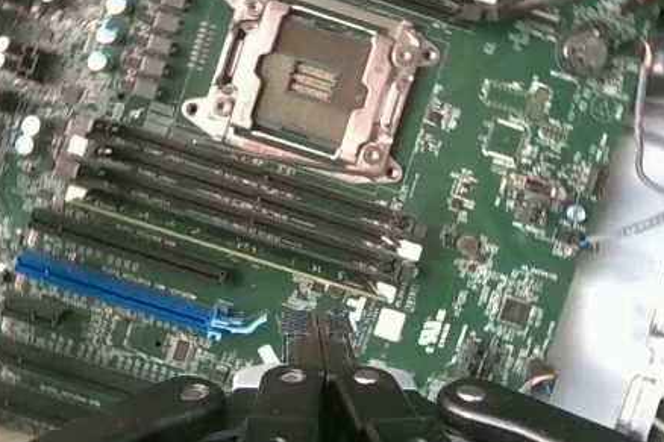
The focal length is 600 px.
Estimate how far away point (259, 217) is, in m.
0.267
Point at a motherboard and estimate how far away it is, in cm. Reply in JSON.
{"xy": [249, 108], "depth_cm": 26.4}
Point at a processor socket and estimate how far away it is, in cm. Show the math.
Pixel: (314, 74)
Edges: (222, 54), (403, 111)
Size in pixels = sqrt((403 - 222)^2 + (111 - 54)^2) = 190 px
Real size ≈ 8.4 cm
Distance = focal length * real size / size in pixels = 600 * 8.4 / 190 = 26.5 cm
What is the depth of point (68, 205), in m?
0.269
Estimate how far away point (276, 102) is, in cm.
26.7
